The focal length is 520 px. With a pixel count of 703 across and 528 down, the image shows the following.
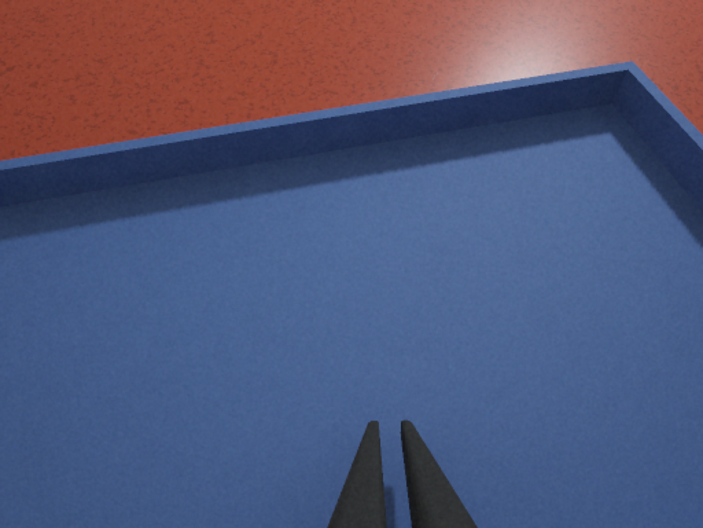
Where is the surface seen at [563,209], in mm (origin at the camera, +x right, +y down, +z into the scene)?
(82, -21, 201)

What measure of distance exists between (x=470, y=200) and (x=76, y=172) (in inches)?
6.02

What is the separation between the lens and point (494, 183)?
210mm

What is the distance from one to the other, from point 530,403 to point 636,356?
4.0 centimetres

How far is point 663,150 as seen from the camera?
213 mm

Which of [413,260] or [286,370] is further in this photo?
[413,260]

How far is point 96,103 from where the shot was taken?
9.64 inches

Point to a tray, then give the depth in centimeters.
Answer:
(360, 304), 17.7 centimeters

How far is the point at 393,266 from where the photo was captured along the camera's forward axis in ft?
0.611

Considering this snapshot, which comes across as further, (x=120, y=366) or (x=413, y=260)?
(x=413, y=260)

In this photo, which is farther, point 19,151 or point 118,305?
point 19,151

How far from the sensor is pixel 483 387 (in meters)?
0.160

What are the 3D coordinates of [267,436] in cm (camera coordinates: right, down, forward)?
(-2.5, 5.0, 15.1)

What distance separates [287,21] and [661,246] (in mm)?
218

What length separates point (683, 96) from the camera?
24.6 centimetres

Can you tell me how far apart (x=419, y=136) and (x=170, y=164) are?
0.105 meters

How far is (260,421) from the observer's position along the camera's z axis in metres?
0.154

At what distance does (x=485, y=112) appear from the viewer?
22.4 cm
